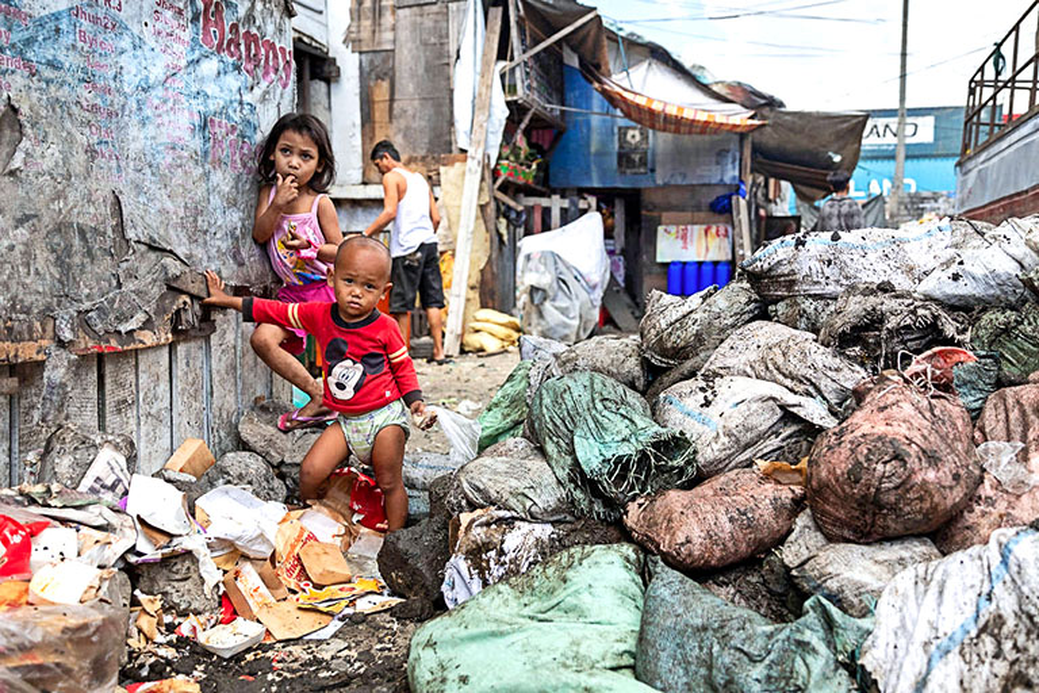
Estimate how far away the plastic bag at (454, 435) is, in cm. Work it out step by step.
Edges: (433, 405), (460, 466)
Real size ≈ 31.4 cm
Size in pixels = √((460 − 433)² + (466 − 405)²) = 67 px
Focal length ≈ 810 px
Distance from the camera = focal length × real size ÷ size in pixels = 810 × 31.4 ÷ 67 = 379.6 cm
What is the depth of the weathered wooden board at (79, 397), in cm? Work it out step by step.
Edges: (81, 357), (83, 426)
Real size ≈ 23.5 cm
Size in pixels = √((83 − 81)² + (426 − 357)²) = 69 px
Distance from the camera = focal length × real size ÷ size in pixels = 810 × 23.5 ÷ 69 = 275.9 cm
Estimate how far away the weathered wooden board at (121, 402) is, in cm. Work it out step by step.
Edges: (118, 353), (119, 434)
Real size ≈ 29.4 cm
Size in pixels = √((119 − 118)² + (434 − 353)²) = 81 px
Distance from the camera = focal length × real size ÷ size in pixels = 810 × 29.4 ÷ 81 = 294.0 cm
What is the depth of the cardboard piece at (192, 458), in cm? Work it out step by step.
Edges: (202, 439), (170, 471)
Real size ≈ 18.5 cm
Size in pixels = √((202 − 170)² + (471 − 439)²) = 45 px
Distance from the camera = focal length × real size ÷ size in pixels = 810 × 18.5 ÷ 45 = 333.0 cm
